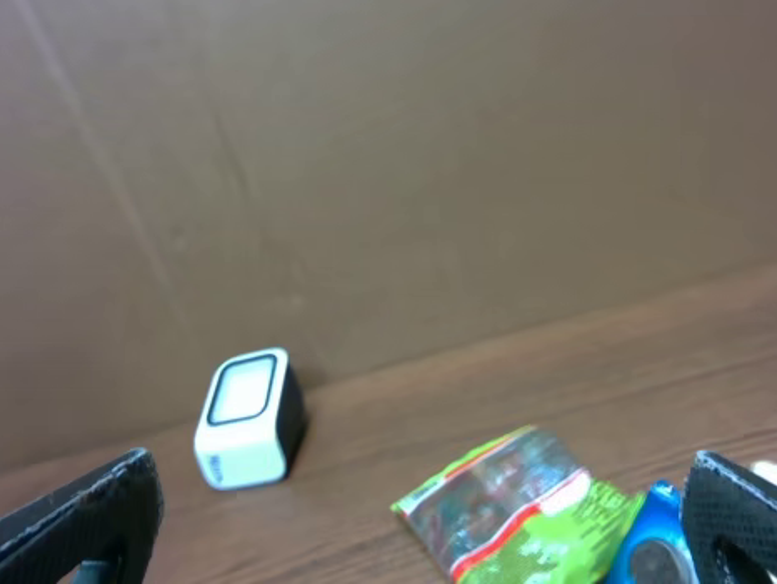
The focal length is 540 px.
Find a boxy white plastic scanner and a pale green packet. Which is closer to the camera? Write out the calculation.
Boxy white plastic scanner: at (250, 424), depth ≈ 52.8 cm
Pale green packet: at (514, 518), depth ≈ 37.6 cm
Comparison: 37.6 < 52.8
Answer: pale green packet
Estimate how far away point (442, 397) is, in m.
0.580
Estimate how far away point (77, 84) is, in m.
0.555
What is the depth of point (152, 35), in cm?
54.0
